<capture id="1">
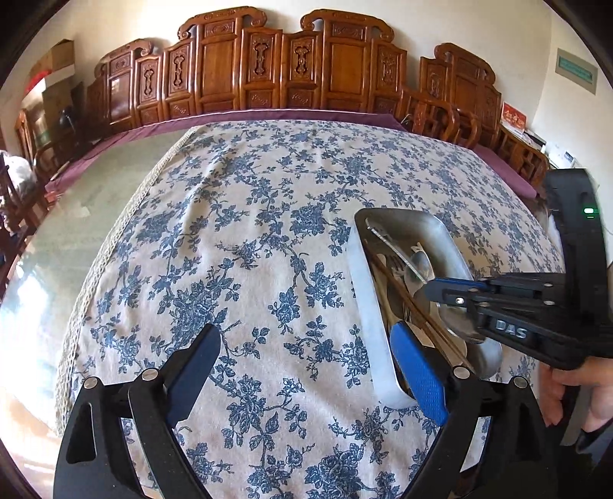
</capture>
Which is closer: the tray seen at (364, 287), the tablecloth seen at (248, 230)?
The tray is closer to the camera.
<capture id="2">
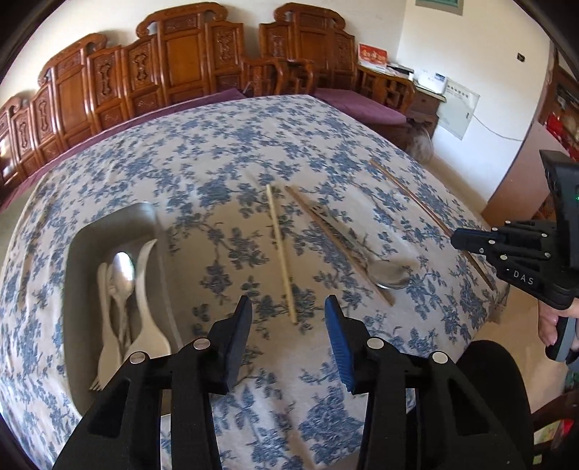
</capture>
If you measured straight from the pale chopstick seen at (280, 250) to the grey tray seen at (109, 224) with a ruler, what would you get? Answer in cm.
Estimated: 20.6 cm.
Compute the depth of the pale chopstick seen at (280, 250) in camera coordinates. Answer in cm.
It's 24.0 cm away.
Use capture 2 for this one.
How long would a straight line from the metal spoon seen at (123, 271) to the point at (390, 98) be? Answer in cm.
They're about 152.7 cm apart.
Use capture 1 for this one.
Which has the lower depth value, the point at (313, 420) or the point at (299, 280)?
The point at (313, 420) is closer to the camera.
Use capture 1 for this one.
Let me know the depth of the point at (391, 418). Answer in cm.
16.7 cm from the camera.
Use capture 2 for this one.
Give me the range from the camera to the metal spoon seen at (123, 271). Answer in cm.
Depth: 16.9 cm.
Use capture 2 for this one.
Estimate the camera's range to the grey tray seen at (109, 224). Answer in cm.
Somewhere near 19.3 cm.
